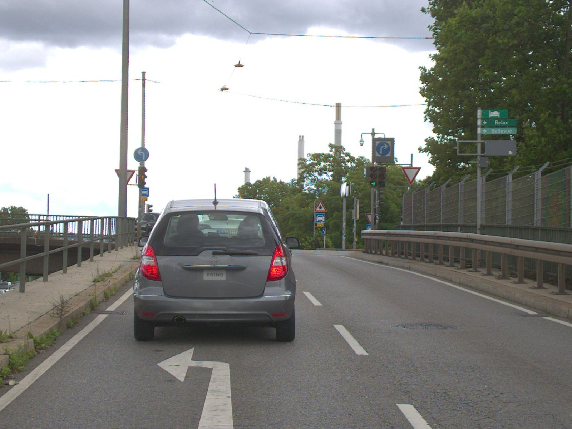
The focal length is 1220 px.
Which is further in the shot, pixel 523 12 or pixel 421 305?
pixel 523 12

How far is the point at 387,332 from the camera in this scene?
47.8 feet

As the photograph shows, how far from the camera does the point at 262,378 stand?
420 inches

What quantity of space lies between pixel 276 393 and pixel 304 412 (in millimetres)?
972

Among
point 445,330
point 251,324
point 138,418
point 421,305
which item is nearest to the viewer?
point 138,418

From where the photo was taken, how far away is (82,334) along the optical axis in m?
14.0

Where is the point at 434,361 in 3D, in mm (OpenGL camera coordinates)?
(1465, -1444, -12119)

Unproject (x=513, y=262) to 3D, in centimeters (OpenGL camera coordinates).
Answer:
(433, -92, -2336)

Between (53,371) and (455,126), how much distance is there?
26.5 meters

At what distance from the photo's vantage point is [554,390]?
10245mm

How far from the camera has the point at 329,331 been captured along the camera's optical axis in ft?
48.1

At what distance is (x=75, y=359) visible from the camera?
11.7m

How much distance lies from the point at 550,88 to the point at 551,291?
12547 millimetres

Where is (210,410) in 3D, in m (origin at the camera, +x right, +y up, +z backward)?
(-0.56, -1.44, -9.04)

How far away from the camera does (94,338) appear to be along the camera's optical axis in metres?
13.7

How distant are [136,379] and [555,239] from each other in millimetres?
14022

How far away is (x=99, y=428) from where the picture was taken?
8352 millimetres

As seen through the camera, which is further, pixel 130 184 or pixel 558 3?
pixel 130 184

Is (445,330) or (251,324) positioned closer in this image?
(251,324)

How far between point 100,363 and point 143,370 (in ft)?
2.52

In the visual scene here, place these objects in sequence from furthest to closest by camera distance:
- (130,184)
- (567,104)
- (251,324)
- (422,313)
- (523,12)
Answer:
(130,184) > (567,104) > (523,12) > (422,313) > (251,324)

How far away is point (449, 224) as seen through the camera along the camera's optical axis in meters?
33.7

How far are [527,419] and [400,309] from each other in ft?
30.3
